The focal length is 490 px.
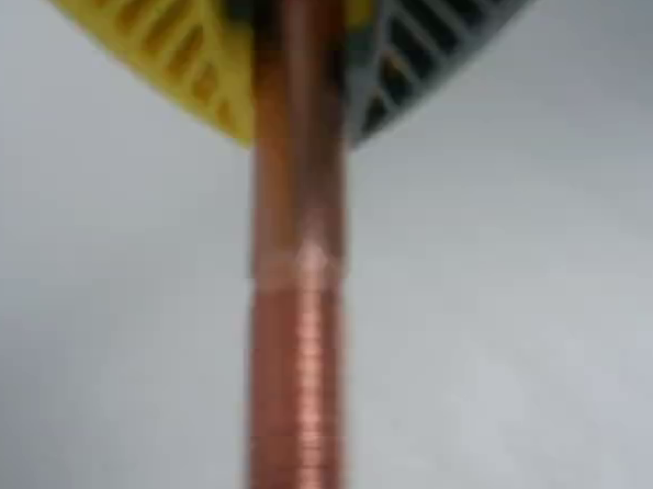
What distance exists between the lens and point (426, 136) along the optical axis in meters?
0.227

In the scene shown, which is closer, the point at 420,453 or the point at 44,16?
the point at 44,16

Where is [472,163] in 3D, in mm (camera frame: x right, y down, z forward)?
(68, -38, 233)

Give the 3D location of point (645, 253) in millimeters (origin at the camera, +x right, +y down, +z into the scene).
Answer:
(164, 5, 258)

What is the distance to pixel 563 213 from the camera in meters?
0.246

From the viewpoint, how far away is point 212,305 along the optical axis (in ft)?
0.775

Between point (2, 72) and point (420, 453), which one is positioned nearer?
point (2, 72)

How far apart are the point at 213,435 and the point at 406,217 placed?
148 mm

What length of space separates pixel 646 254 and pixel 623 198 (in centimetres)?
3.5

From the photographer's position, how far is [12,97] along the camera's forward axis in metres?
0.202

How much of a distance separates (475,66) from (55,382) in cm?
24.4

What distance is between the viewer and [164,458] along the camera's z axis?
0.836 feet

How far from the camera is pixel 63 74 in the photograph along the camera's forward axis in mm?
202

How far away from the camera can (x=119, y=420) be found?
24.6 cm

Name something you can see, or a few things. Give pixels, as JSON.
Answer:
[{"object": "copper bolt", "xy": [299, 331]}]

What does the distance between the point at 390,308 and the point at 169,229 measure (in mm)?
113

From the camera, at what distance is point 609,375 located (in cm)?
27.7
